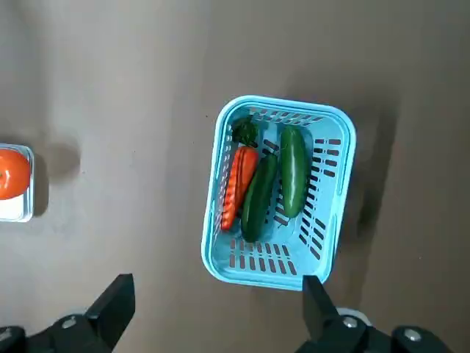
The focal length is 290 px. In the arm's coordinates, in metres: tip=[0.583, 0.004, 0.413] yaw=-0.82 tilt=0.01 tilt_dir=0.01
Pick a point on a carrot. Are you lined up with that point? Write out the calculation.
Carrot: at (245, 158)
Where the gripper would land: (230, 185)
Offset right in the image ≈ 0.028 m
Offset up in the image ≈ 0.050 m
Image right, in the arm's axes = (cos(yaw), sin(yaw)) = (cos(-0.82), sin(-0.82)) = (0.682, -0.731)
Image up, in the arm's axes = (-sin(yaw), cos(yaw)) = (0.731, 0.682)
Move = offset right · image right + offset up · image up = 0.028 · (0.682, -0.731) + 0.050 · (0.731, 0.682) = (0.056, 0.014) m
New position = tip + move = (0.583, 0.004) + (0.056, 0.014) = (0.639, 0.018) m
Distance to move = √(0.056² + 0.014²) = 0.058 m
Lined up (within 0.02 m)? 0.058 ≥ 0.02, so no
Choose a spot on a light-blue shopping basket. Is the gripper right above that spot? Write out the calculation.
Light-blue shopping basket: at (294, 248)
Where the gripper would land: (230, 185)
Offset right in the image ≈ 0.119 m
Offset up in the image ≈ -0.120 m
Image right, in the arm's axes = (cos(yaw), sin(yaw)) = (cos(-0.82), sin(-0.82)) = (0.682, -0.731)
Image up, in the arm's axes = (-sin(yaw), cos(yaw)) = (0.731, 0.682)
Move = offset right · image right + offset up · image up = 0.119 · (0.682, -0.731) + (-0.120) · (0.731, 0.682) = (-0.007, -0.169) m
New position = tip + move = (0.583, 0.004) + (-0.007, -0.169) = (0.576, -0.165) m
Distance to move = √((-0.007)² + (-0.169)²) = 0.169 m
Lined up (within 0.02 m)? 0.169 ≥ 0.02, so no
